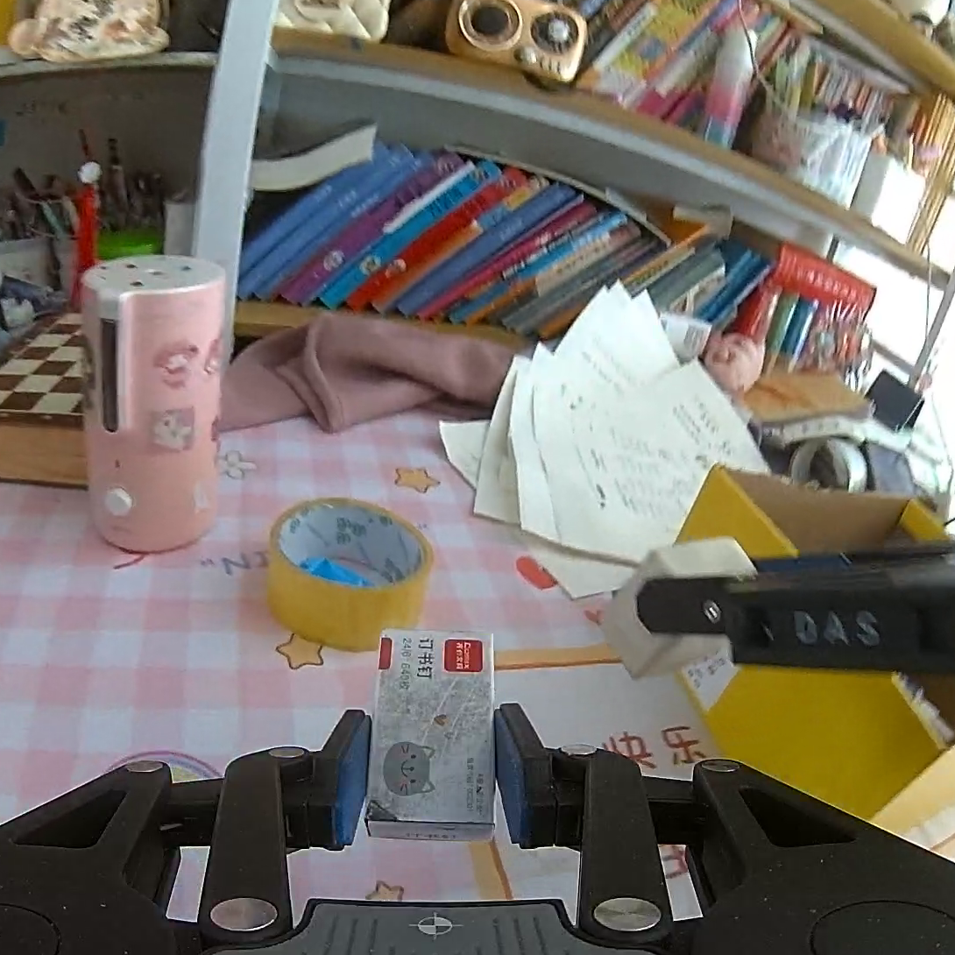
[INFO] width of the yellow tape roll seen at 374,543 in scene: 3.4 inches
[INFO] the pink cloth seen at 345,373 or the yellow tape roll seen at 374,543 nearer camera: The yellow tape roll
